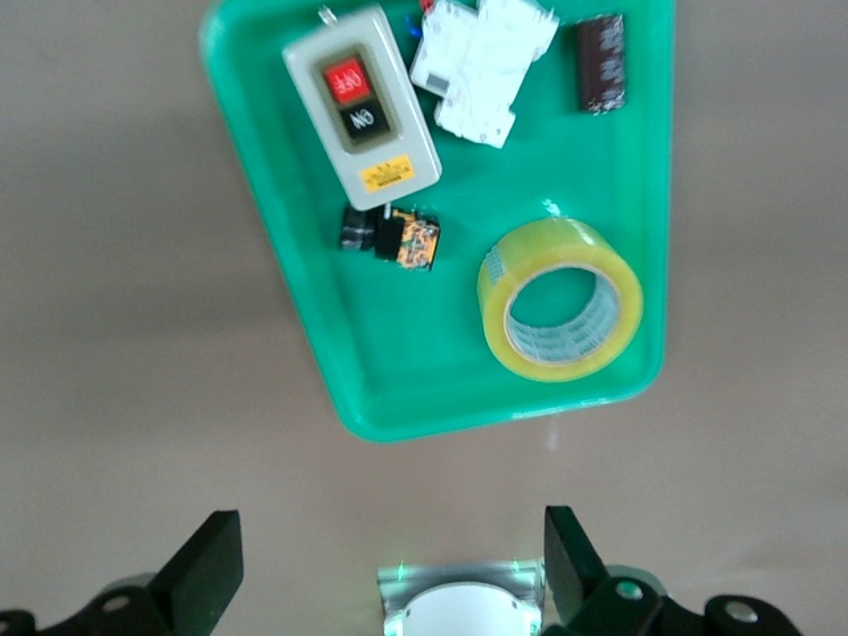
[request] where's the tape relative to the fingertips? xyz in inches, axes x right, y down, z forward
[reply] (4.7, -1.7, 8.7)
